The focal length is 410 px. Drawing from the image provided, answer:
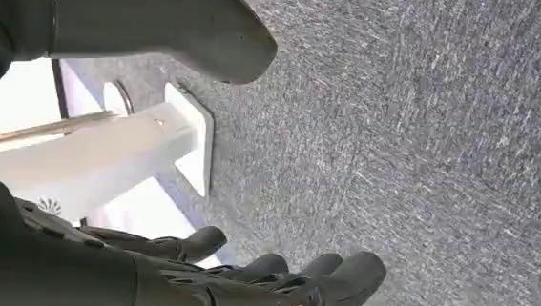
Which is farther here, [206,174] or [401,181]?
[206,174]

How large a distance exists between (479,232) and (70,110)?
9.266 ft

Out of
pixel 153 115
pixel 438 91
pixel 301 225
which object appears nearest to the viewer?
pixel 438 91

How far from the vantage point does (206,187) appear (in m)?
1.347

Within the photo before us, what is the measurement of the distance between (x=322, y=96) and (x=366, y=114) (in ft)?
0.377

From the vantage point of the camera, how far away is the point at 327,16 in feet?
2.559

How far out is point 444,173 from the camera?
2.194 ft

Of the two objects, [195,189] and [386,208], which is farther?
[195,189]

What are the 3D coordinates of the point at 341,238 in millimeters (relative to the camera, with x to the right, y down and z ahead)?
(154, 188, 904)

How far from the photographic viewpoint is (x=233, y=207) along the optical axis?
4.126 feet

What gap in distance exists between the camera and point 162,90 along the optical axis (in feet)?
4.924

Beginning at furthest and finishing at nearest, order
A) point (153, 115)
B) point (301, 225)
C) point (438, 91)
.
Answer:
point (153, 115)
point (301, 225)
point (438, 91)

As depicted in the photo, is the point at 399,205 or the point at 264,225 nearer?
the point at 399,205

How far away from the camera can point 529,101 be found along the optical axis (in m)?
0.545

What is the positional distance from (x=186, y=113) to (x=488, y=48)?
932 millimetres

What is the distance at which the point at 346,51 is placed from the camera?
2.509ft

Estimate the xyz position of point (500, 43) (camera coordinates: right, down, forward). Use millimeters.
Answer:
(310, -148, 555)

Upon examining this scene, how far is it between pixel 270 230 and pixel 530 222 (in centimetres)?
66.6

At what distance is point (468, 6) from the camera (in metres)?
0.575

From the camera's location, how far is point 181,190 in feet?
4.973

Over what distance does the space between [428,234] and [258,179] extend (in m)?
0.505

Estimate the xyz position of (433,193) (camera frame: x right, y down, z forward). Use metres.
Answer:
(0.274, 0.067, 0.694)

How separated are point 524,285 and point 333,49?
0.506 m
